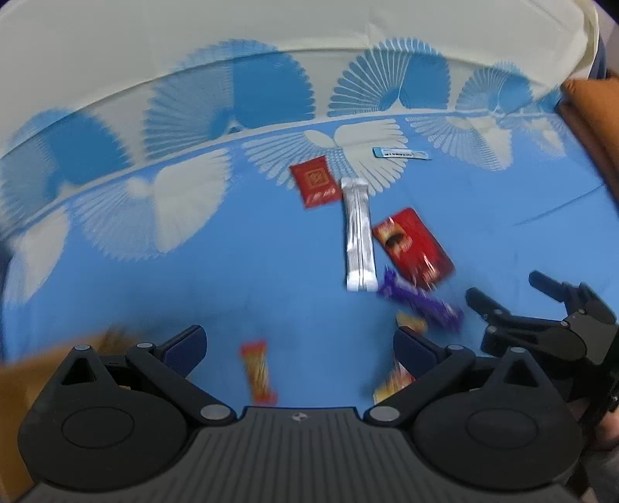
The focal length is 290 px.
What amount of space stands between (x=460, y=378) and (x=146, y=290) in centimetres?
36.4

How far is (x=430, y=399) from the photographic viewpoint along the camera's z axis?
0.064 meters

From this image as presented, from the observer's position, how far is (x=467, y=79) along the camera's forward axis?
43.8 cm

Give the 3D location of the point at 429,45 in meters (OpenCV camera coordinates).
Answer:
(0.222, -0.375, 0.368)

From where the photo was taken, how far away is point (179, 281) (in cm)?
34.3

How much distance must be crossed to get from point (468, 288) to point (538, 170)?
379mm

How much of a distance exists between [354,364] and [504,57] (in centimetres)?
69.0

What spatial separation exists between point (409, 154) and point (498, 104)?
350 millimetres

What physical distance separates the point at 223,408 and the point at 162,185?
416 mm

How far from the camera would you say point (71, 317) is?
1.018ft

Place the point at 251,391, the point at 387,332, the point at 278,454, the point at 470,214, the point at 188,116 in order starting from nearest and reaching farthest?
1. the point at 278,454
2. the point at 251,391
3. the point at 387,332
4. the point at 188,116
5. the point at 470,214

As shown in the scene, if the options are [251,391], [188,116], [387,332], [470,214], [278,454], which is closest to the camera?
[278,454]

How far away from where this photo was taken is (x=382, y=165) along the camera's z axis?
423mm

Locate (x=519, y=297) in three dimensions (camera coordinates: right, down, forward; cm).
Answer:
(32.0, 5.9, 33.5)

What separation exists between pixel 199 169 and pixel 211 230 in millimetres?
111

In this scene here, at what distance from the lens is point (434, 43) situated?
365 millimetres

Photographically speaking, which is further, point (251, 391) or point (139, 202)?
point (139, 202)

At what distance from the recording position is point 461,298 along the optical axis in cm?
33.7

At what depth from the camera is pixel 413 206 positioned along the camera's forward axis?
39.4 centimetres

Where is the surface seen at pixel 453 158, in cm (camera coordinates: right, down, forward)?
(26.5, -17.5, 43.9)

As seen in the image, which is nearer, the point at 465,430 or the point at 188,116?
the point at 465,430

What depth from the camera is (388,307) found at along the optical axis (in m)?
0.334
